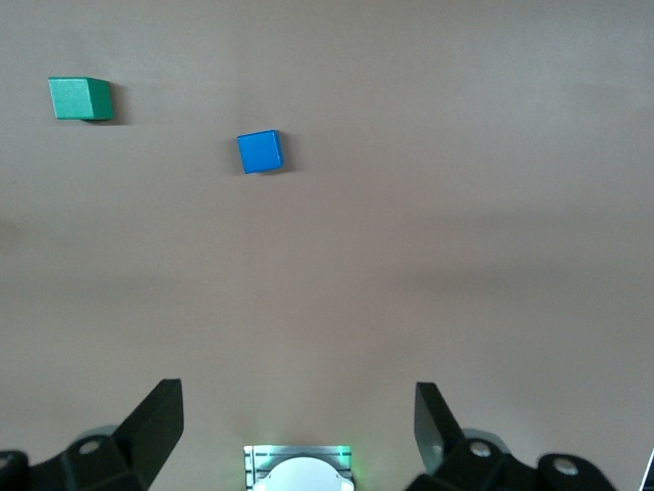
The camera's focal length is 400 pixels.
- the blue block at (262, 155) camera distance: 20.5 inches
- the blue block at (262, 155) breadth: 2.1 inches
